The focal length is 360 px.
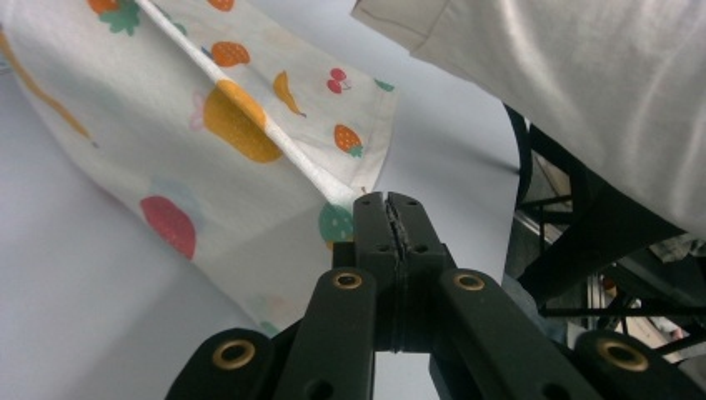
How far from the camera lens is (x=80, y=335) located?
14.7 centimetres

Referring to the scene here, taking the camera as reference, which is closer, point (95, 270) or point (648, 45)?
point (95, 270)

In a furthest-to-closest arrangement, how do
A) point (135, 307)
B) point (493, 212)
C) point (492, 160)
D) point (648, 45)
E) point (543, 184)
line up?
point (543, 184) → point (492, 160) → point (493, 212) → point (648, 45) → point (135, 307)

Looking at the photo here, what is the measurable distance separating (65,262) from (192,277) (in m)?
0.052

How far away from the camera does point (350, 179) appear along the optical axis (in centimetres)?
25.0

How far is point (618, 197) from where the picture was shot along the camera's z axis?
0.408 m

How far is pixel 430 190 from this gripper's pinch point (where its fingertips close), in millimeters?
177

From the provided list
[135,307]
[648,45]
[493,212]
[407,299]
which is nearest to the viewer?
[407,299]

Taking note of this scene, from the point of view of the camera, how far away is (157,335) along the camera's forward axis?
6.20 inches

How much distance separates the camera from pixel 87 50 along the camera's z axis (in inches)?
5.21

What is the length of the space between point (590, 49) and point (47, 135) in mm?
306

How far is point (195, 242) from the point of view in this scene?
16.5 cm

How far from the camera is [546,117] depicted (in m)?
0.249

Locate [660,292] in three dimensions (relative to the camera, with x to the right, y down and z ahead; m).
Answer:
(0.690, 0.207, 0.806)

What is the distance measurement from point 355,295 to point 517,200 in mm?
301

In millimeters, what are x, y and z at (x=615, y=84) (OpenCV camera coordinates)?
(164, -73, 224)

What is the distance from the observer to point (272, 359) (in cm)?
5.6

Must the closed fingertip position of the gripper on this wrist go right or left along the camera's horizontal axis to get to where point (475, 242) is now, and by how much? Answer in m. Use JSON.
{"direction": "right", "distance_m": 0.083}

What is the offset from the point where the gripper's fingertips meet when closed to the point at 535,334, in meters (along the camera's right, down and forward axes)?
(0.020, 0.014, -0.056)

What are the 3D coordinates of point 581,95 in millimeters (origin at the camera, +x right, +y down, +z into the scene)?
(149, -68, 234)

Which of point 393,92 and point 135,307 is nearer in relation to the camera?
point 135,307

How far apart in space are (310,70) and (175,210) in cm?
18.2

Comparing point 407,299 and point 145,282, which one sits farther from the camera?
point 145,282

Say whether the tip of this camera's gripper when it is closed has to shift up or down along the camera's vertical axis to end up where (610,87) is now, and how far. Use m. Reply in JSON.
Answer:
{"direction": "up", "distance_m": 0.079}

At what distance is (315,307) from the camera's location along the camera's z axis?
65 mm

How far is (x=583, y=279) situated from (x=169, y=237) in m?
0.517

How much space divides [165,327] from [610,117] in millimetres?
287
